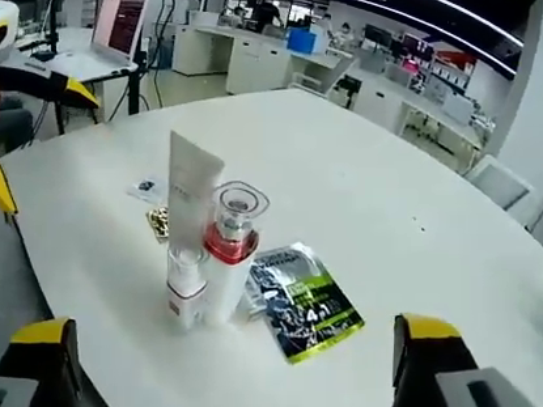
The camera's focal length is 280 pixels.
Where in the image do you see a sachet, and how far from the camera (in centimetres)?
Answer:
x=304, y=302, 32.9 centimetres
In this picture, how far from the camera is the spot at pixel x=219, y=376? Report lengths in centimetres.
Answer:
23.5 centimetres
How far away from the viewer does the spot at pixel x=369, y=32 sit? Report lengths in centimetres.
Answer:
408.4 centimetres
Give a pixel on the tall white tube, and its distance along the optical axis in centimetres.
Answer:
x=192, y=186, 21.1 centimetres
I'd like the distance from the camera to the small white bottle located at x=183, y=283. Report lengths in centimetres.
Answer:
20.5 centimetres
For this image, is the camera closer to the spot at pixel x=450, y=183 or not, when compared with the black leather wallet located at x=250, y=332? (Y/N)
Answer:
Can't see any black leather wallet
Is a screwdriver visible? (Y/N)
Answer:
N
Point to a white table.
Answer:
x=449, y=224
